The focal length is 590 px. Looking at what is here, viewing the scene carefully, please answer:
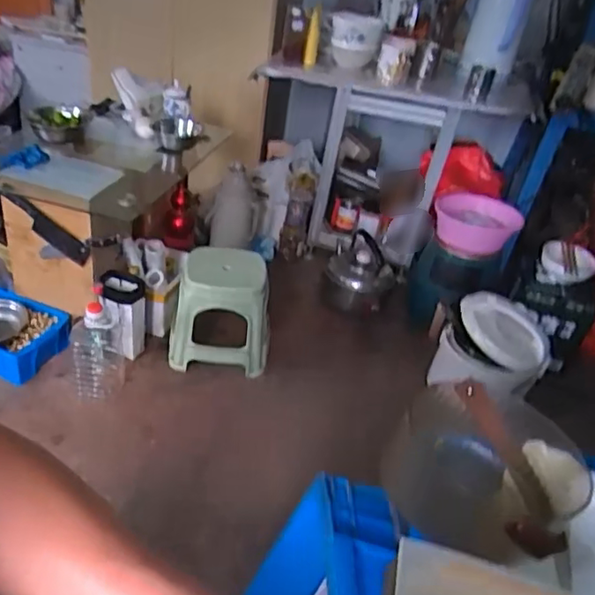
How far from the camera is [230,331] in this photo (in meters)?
1.740

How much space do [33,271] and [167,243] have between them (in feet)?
1.942

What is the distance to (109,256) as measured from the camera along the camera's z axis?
182.4 cm

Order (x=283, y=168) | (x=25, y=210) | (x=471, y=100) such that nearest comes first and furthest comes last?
1. (x=25, y=210)
2. (x=471, y=100)
3. (x=283, y=168)

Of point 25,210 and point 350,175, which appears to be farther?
point 350,175

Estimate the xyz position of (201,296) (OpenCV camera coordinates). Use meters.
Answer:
(-0.274, -0.001, 1.629)

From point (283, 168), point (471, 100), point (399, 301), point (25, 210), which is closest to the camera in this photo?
point (25, 210)

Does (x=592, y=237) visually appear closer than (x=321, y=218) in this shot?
Yes

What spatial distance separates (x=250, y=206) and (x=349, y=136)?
0.870 m

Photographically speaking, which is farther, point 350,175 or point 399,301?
point 350,175

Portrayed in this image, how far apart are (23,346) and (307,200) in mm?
1196

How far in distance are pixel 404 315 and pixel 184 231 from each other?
0.837 metres

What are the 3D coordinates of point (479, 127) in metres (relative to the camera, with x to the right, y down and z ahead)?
(0.631, -0.599, 2.334)

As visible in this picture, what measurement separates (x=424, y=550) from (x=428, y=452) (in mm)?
455

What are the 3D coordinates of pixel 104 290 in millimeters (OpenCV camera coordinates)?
(-561, -21, 1642)

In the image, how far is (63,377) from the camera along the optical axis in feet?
5.332

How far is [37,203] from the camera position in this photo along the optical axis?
152.8cm

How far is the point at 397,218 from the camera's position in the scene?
98.64 inches

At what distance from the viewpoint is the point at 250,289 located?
167.9 centimetres

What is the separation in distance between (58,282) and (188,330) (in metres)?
0.419

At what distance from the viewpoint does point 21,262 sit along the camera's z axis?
5.388 ft

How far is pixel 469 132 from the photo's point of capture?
2.374 metres

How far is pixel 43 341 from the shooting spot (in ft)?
5.443
